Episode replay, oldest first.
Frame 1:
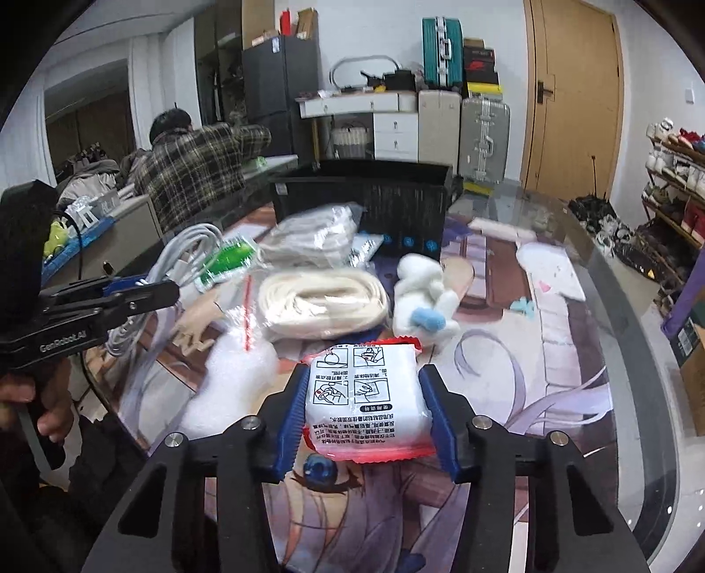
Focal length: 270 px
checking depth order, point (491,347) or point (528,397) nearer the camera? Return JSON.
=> {"result": "point (528,397)"}
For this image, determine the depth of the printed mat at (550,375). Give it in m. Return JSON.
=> {"result_m": 0.146}
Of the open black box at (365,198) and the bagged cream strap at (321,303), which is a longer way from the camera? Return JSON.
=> {"result": "open black box"}
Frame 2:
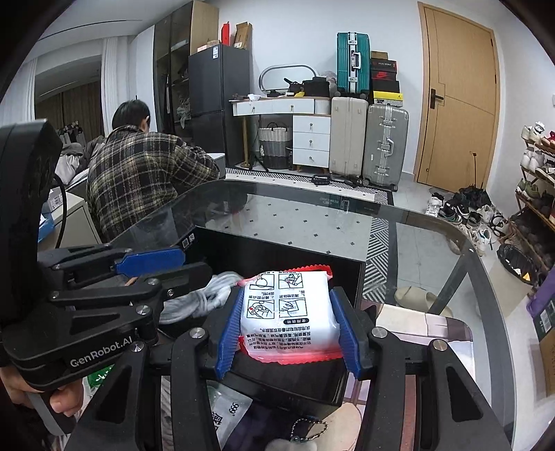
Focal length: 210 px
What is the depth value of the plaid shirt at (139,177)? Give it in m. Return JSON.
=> {"result_m": 0.591}
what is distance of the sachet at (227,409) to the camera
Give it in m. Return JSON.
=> {"result_m": 0.115}
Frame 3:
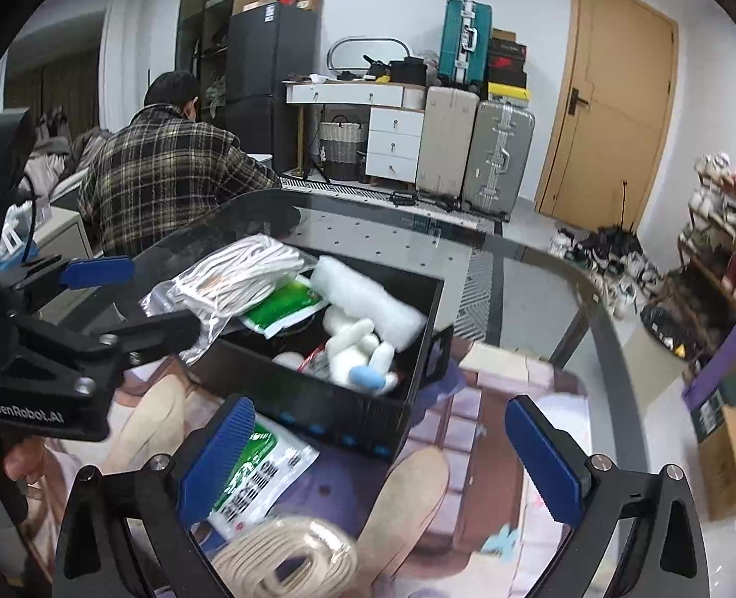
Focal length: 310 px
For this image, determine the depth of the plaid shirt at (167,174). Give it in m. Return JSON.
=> {"result_m": 0.606}
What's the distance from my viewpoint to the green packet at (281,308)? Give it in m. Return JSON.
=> {"result_m": 0.202}
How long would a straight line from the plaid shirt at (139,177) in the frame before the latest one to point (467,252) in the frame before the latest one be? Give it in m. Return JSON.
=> {"result_m": 0.947}
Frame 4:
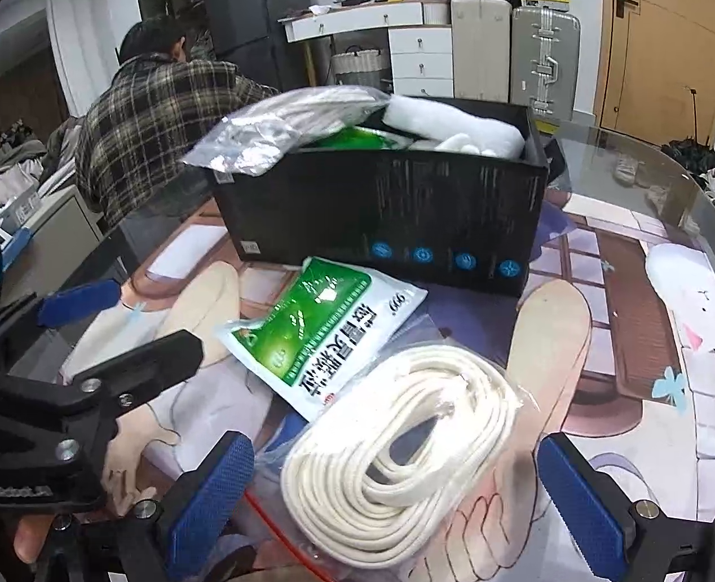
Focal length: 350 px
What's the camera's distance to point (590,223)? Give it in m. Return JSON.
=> {"result_m": 0.208}
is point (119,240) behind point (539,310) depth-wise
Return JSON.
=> {"result": true}
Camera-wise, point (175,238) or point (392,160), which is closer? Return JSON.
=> {"result": "point (392,160)"}
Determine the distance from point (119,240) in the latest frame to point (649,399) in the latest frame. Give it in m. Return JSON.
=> {"result_m": 0.469}
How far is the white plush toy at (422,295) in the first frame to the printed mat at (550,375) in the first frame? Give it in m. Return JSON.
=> {"result_m": 0.105}
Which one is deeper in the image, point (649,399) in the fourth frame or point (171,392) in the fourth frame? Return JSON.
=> {"result": "point (171,392) in the fourth frame"}
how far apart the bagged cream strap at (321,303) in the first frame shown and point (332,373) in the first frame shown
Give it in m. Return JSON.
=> {"result_m": 0.063}
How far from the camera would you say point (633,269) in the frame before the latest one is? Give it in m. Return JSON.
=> {"result_m": 1.308}
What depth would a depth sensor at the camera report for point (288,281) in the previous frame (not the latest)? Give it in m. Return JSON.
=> {"result_m": 0.212}
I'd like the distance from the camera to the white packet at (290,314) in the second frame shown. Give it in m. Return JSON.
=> {"result_m": 0.099}
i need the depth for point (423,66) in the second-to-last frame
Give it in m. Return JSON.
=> {"result_m": 1.469}
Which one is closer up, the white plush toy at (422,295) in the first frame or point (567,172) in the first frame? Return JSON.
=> {"result": "white plush toy at (422,295) in the first frame"}
